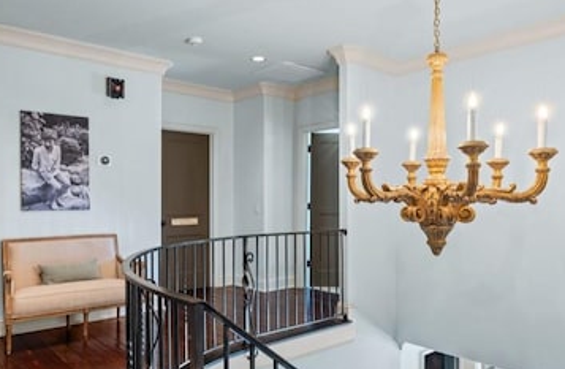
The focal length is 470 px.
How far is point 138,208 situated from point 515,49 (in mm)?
3970

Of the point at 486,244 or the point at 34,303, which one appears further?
the point at 486,244

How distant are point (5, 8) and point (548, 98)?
15.1 ft

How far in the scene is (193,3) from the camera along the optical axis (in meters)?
3.66

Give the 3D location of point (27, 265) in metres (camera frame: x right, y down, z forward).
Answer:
(-2.26, 0.72, 3.99)

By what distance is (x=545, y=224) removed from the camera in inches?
168

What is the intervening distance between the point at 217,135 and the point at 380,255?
277 centimetres

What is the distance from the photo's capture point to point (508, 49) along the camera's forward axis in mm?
4539

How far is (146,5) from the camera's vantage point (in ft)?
12.0

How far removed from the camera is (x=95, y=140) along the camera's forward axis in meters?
4.56

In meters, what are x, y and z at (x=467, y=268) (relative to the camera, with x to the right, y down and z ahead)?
(1.83, 0.84, 4.75)

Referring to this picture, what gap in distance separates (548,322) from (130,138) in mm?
4309

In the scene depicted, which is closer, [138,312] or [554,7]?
[138,312]

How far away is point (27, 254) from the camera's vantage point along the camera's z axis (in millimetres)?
4019

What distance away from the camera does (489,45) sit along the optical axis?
4624mm

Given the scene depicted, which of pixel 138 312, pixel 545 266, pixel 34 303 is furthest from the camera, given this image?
pixel 545 266

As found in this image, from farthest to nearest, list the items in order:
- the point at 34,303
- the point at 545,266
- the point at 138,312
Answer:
the point at 545,266 → the point at 34,303 → the point at 138,312

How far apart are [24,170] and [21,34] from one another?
3.96ft

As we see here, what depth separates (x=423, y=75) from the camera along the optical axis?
5.15 m

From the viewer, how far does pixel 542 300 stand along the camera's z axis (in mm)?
4256

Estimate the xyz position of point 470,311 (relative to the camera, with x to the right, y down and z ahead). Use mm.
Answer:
(1850, 1260, 4708)

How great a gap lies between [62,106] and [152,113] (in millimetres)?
932
